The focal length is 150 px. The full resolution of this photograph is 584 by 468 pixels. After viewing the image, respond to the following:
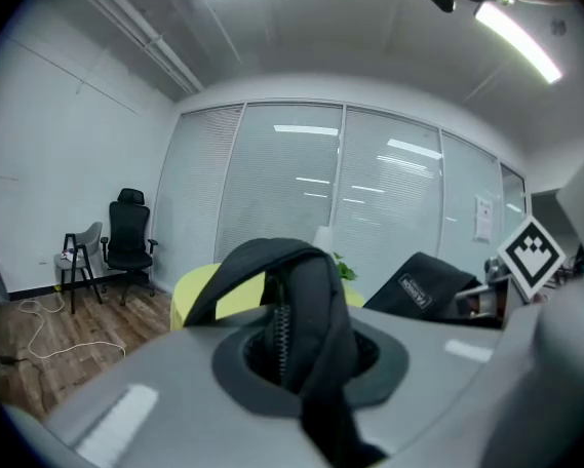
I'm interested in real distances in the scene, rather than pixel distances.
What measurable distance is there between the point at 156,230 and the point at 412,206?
291.2 cm

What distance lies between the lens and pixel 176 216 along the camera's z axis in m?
1.592

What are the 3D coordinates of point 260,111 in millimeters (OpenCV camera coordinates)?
(-364, -1336, 1395)

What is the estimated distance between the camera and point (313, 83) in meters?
1.276

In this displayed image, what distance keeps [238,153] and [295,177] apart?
2.181ft

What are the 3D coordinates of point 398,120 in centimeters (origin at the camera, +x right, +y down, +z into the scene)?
(110.6, -117.3, 116.4)

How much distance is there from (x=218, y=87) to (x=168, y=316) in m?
2.810

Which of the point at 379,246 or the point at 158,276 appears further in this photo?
the point at 158,276

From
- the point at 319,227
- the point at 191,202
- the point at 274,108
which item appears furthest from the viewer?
the point at 191,202

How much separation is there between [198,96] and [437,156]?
307.7 cm

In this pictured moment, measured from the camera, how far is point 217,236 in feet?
4.896

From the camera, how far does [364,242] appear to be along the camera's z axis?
1266mm

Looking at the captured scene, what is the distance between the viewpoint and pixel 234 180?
4.754 ft

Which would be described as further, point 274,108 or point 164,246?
point 164,246

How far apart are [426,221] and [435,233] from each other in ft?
0.536

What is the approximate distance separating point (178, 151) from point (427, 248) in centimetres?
301.8

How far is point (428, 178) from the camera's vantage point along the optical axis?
3.756 feet

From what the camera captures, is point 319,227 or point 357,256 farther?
point 357,256

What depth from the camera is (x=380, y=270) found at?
1249 millimetres

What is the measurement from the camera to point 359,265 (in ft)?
4.189

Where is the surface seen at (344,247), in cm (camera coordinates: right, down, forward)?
(45.2, 12.3, 129.5)

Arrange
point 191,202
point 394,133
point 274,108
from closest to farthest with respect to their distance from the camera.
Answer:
point 394,133, point 274,108, point 191,202

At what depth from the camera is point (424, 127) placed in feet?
3.666
